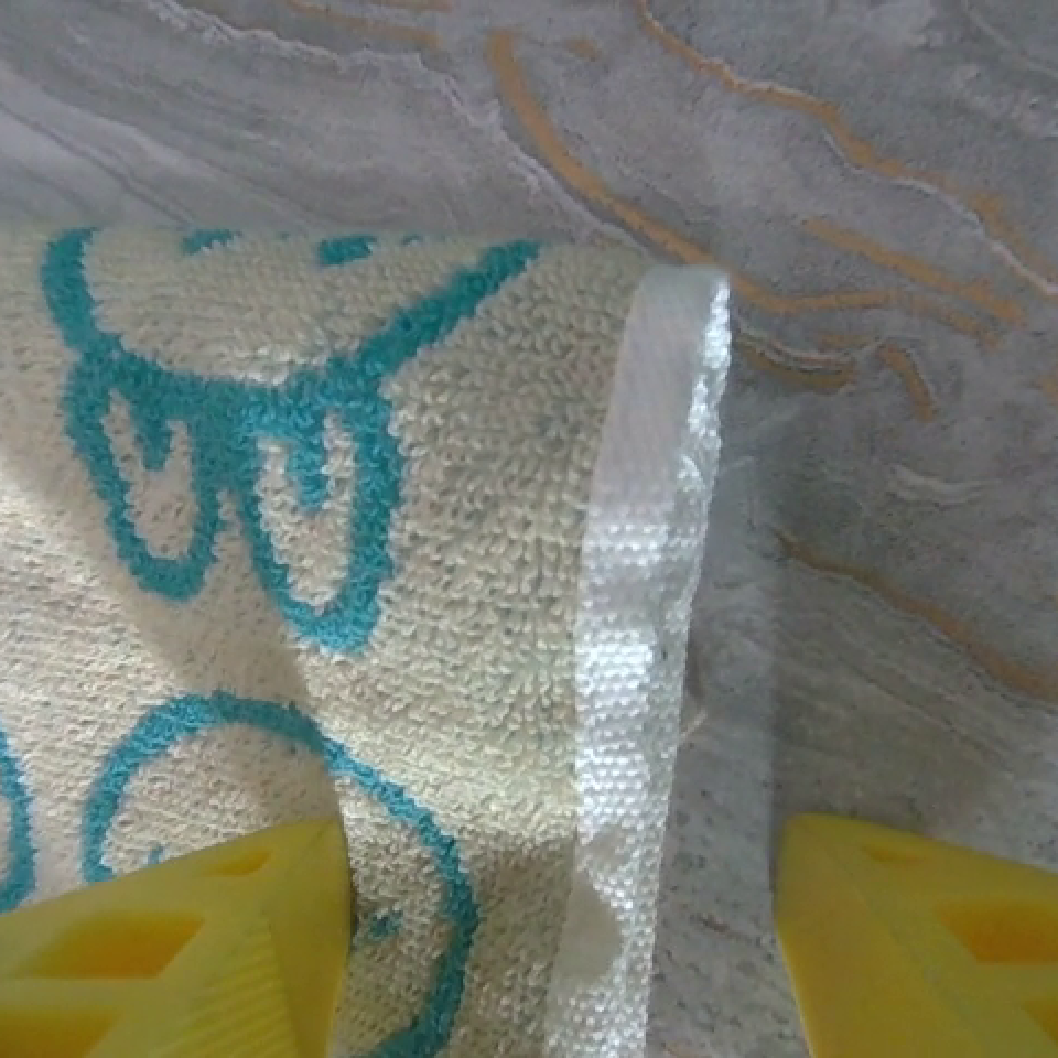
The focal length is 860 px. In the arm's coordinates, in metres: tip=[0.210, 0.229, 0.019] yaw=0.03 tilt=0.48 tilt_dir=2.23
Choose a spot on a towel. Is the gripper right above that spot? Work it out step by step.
Towel: pixel (247, 534)
Going straight down, the gripper lands at: (565, 855)
Gap right in the image ~ -0.027 m
Gap up in the image ~ 0.036 m
Image right, in the arm's axes = (cos(yaw), sin(yaw)) = (cos(0.03), sin(0.03)) = (1.000, 0.030)
Image up, in the arm's axes = (-sin(yaw), cos(yaw)) = (-0.030, 1.000)
Move = gap right * image right + gap up * image up = -0.027 * (1.000, 0.030) + 0.036 * (-0.030, 1.000) = (-0.028, 0.035) m
Goal = tip + move = (0.210, 0.229) + (-0.028, 0.035) = (0.182, 0.264) m
Distance to move = sqrt((-0.028)**2 + 0.035**2) = 0.045 m
Lined up (within 0.02 m)? 0.045 >= 0.02, so no
